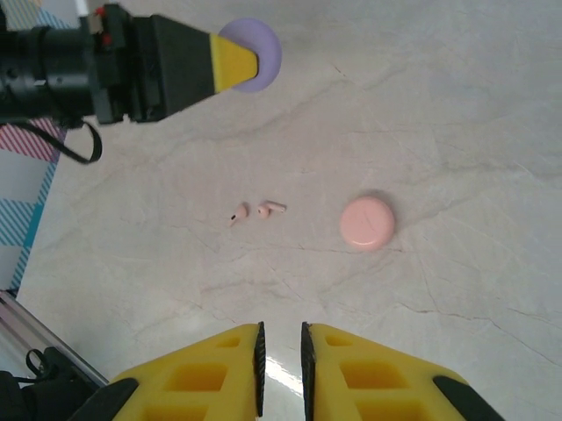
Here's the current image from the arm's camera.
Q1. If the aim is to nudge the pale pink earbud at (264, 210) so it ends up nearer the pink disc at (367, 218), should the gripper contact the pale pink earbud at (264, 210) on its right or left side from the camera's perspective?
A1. left

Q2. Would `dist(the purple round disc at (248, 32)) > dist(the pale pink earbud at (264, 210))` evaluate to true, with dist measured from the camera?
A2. no

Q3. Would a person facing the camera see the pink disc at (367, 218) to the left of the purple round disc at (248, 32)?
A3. yes

